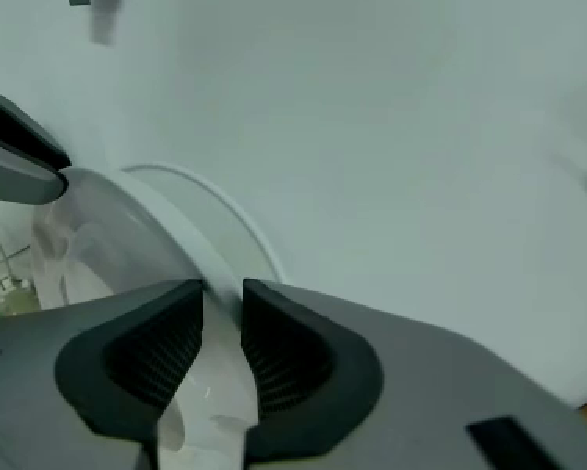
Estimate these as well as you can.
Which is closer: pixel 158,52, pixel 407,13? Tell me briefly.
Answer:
Pixel 407,13, I think.
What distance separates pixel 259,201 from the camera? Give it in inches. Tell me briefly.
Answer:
19.3 in, roughly.
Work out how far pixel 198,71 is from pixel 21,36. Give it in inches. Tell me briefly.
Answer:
49.6 in
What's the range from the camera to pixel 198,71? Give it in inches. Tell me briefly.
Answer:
Estimated at 14.2 in.
